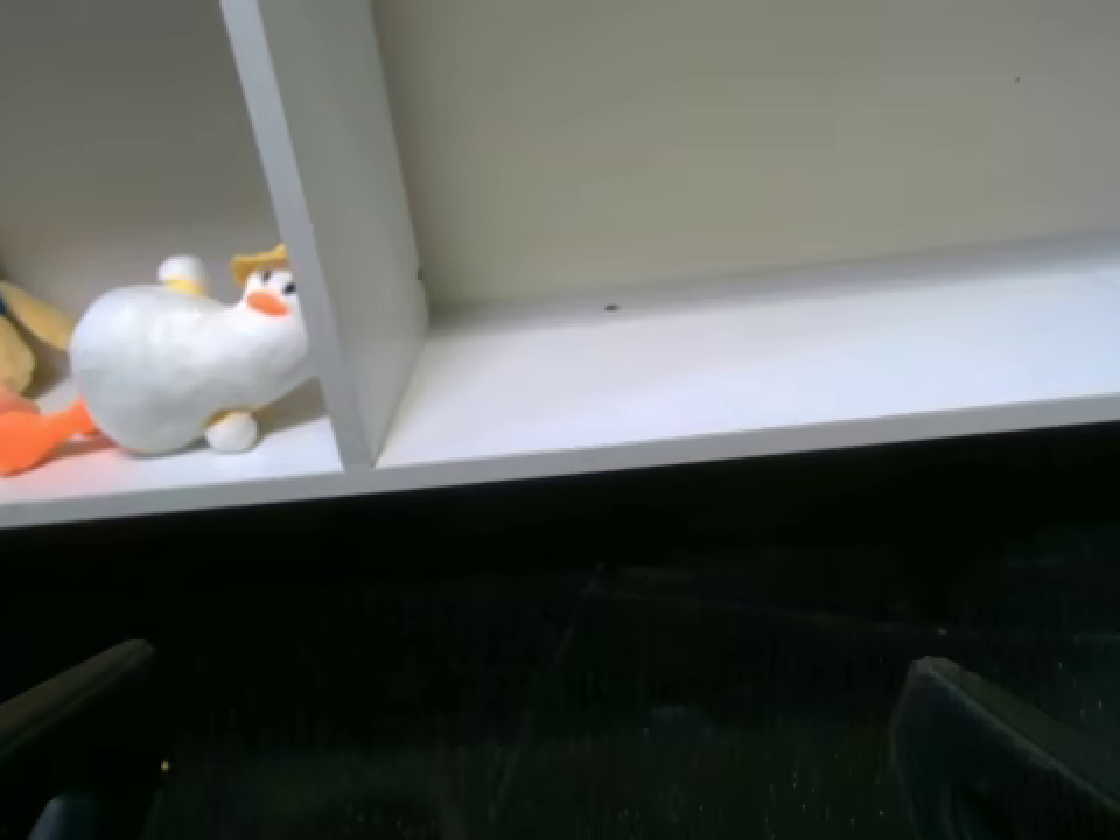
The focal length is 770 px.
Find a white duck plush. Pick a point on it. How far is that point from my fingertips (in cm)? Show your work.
Where the fingertips would meet: pixel (535, 662), depth ≈ 9.9 cm
White duck plush: pixel (187, 360), depth ≈ 32.8 cm
Ahead = object depth - fingertip depth = 32.8 - 9.9 = 22.9 cm
Right of the fingertips ≈ -14.9 cm
Down from the fingertips ≈ -5.9 cm
Straight-line distance = sqrt(ahead^2 + right^2 + down^2) = sqrt(22.9^2 + (-14.9)^2 + (-5.9)^2) = 28.0 cm
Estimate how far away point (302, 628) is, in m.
0.372
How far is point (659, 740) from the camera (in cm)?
28.7
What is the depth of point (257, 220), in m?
0.418
